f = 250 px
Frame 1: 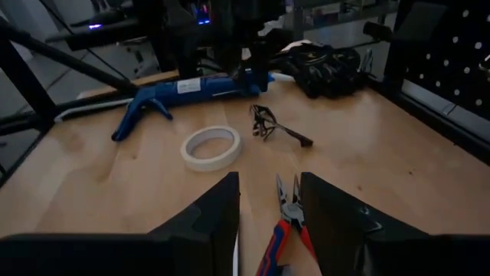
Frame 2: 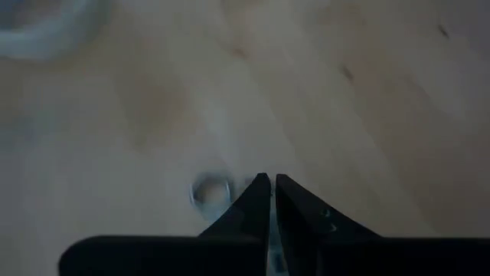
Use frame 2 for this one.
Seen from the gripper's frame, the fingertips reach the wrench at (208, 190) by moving 1.2in to the left, 0.7in down and 0.8in forward.
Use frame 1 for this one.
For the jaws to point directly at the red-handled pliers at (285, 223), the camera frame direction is down.
